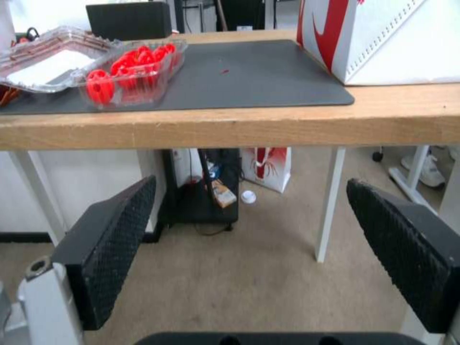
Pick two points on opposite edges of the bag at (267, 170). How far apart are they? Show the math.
Physical span ≈ 31.0 cm
Edge pixels: (242, 170), (290, 170)
Span in pixels = 290 − 242 = 48 px
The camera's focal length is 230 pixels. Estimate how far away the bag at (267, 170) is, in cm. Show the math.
Depth = focal length × physical span / span in pixels = 230 × 31.0 / 48 = 148.5 cm
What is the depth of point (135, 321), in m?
0.93
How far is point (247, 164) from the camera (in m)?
1.55
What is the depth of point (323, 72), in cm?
32.6
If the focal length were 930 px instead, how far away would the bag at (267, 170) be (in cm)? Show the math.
Depth = focal length × physical span / span in pixels = 930 × 31.0 / 48 = 600.6 cm
